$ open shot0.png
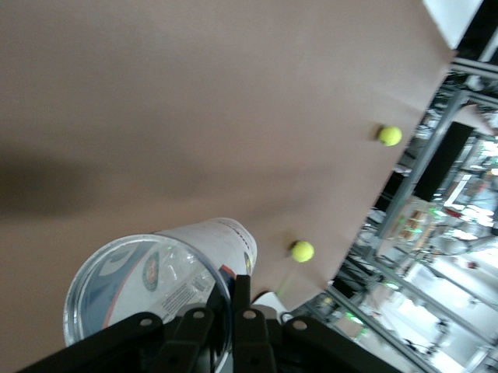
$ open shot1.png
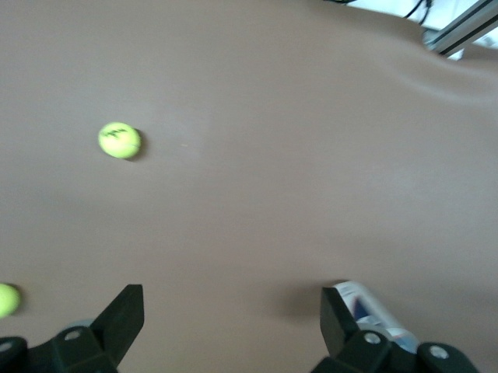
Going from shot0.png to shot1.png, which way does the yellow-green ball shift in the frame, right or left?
left
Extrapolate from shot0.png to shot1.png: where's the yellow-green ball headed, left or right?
left
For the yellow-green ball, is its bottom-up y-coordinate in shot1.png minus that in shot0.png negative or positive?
positive
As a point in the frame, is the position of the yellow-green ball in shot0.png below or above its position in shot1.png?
below
